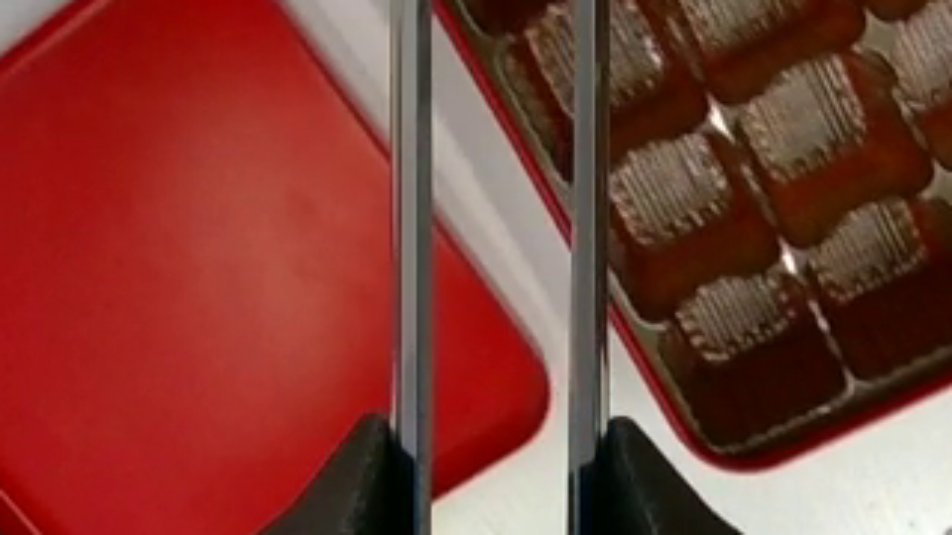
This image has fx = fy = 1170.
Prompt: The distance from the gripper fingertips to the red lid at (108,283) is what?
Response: I'd put it at 25.2 cm.

